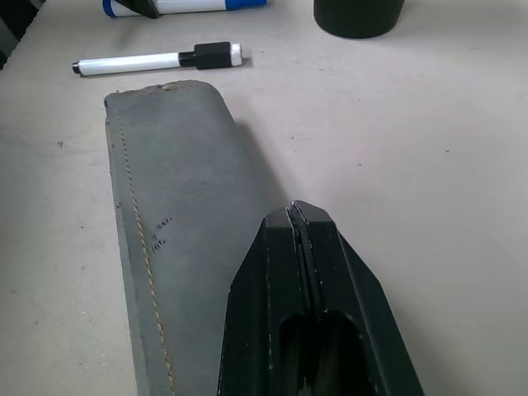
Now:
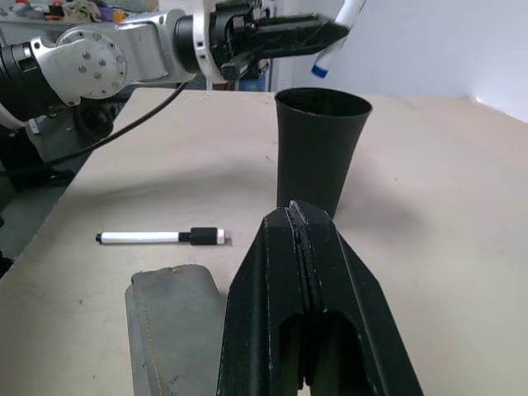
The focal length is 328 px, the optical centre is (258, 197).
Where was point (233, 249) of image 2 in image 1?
[254, 72]
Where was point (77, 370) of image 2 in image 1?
[61, 220]
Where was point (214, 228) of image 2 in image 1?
[227, 43]
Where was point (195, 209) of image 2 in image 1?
[202, 26]
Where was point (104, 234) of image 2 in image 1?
[83, 63]
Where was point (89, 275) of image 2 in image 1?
[70, 114]
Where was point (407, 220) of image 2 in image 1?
[509, 21]
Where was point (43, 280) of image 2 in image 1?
[14, 121]
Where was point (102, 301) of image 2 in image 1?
[87, 142]
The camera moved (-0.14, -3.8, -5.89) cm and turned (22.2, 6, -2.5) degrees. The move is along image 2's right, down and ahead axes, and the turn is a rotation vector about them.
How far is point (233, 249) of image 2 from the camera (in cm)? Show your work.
Same point in image 1: (254, 72)
Lens distortion: small
Without the rotation = (254, 72) rotated by (-22.2, -6, 2.5) degrees = (223, 204)
Disparity in y = 204 - 249 = -45 px
Pixels from centre = 204 - 197 = 7 px
Depth = (focal length · move down - pixels from centre · move ahead) / disparity = (328 · (-3.8) - 7 · (-5.89)) / (-45) = (-1246.4 - (-41.23)) / (-45) = -1205.17 / (-45) = 26.8 cm
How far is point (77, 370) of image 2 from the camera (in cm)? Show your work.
Same point in image 1: (61, 220)
Lens distortion: small
Without the rotation = (61, 220) rotated by (-22.2, -6, 2.5) degrees = (-19, 354)
Disparity in x = -19 - 77 = -96 px
Pixels from centre = -19 - 258 = -277 px
Depth = (focal length · move right - pixels from centre · move ahead) / disparity = (328 · (-0.14) - (-277) · (-5.89)) / (-96) = (-45.92 - 1631.53) / (-96) = -1677.45 / (-96) = 17.5 cm
